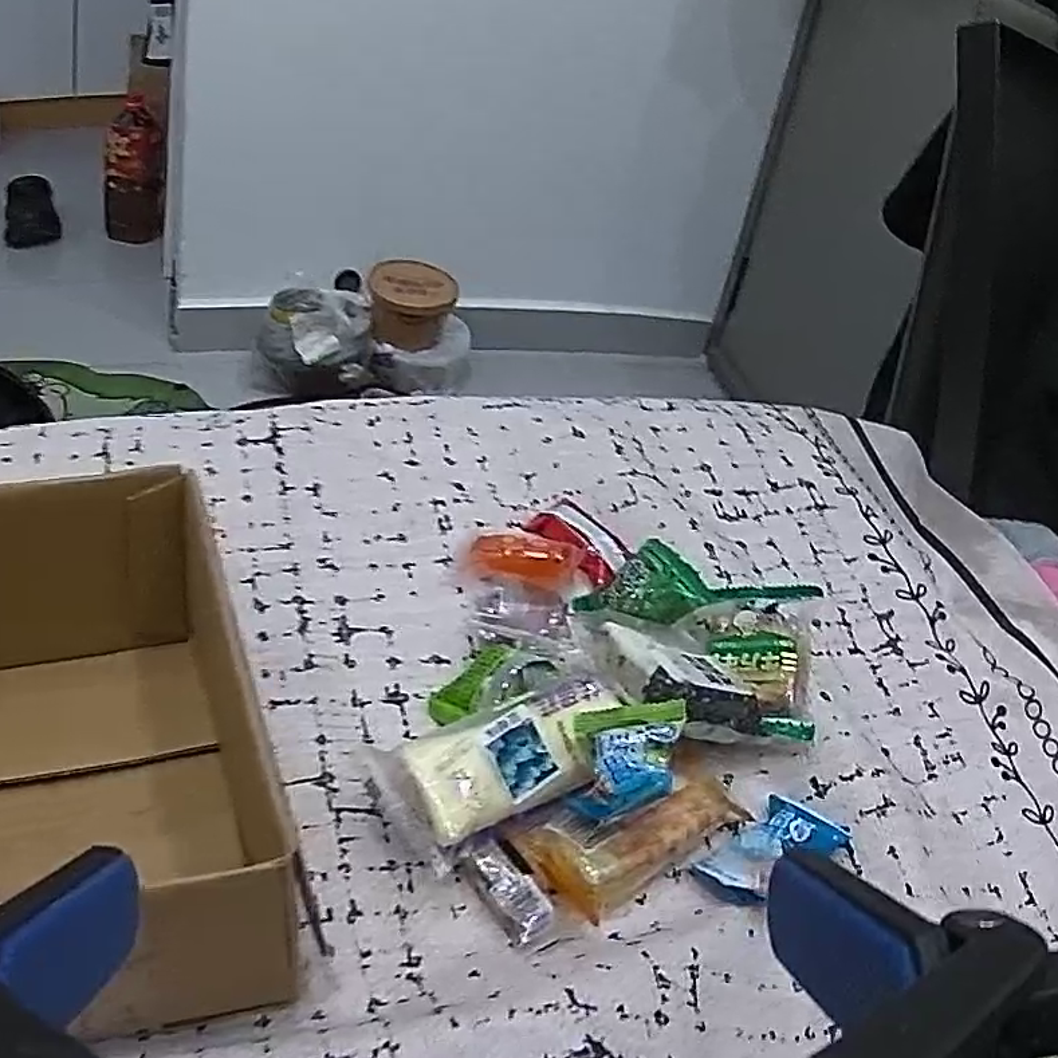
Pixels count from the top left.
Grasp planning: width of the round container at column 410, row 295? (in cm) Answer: I'd put it at 12.2 cm.
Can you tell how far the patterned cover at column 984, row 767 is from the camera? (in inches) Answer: 17.5 in or so.
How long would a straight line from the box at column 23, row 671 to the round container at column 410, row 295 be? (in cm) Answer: Approximately 109.5 cm.
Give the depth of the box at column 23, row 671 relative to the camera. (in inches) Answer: Looks like 16.7 in.
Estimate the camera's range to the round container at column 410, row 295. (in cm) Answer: Depth: 139.4 cm.
